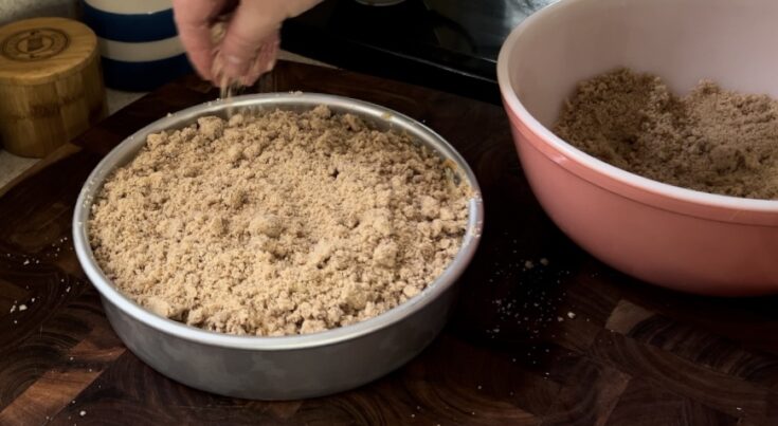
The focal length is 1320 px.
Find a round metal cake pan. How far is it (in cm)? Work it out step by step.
Position in the image: (279, 353)
Edges: (105, 306), (467, 264)
Apparent size = √((467 - 105)² + (306 - 264)²) = 364 px
Actual size ≈ 21.5 cm
Distance from the camera = focal length × actual size / apparent size = 1320 × 21.5 / 364 = 78.0 cm
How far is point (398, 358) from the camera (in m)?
0.80
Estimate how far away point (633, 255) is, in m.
0.83
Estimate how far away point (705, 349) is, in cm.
84.0
